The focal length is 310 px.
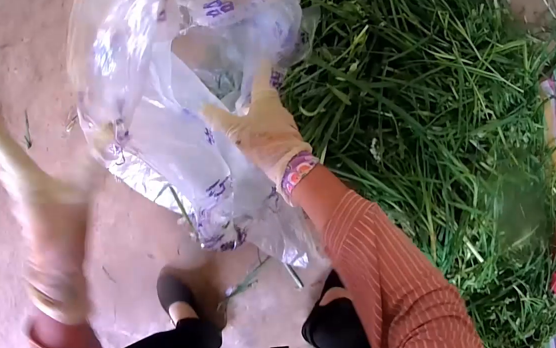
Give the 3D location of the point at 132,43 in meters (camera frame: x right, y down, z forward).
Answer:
(-0.115, -0.110, 0.212)

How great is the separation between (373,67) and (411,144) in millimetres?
171

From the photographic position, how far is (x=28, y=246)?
0.16m

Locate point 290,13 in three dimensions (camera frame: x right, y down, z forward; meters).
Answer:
(0.016, -0.206, 0.352)

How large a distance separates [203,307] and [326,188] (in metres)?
0.52

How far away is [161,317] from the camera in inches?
27.69

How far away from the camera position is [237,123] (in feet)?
1.06

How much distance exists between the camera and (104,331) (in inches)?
28.22

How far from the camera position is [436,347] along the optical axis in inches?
7.60

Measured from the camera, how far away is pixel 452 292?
24.1 cm

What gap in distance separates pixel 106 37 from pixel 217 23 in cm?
18.9

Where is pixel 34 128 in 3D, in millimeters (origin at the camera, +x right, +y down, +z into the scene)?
(-607, -143, 585)

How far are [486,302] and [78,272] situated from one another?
96.0 centimetres

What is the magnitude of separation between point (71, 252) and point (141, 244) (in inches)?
20.59

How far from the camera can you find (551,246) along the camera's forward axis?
1.965ft

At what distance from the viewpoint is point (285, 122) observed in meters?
0.33

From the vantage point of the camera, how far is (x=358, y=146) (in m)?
0.59

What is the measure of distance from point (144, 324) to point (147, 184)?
43.4 cm
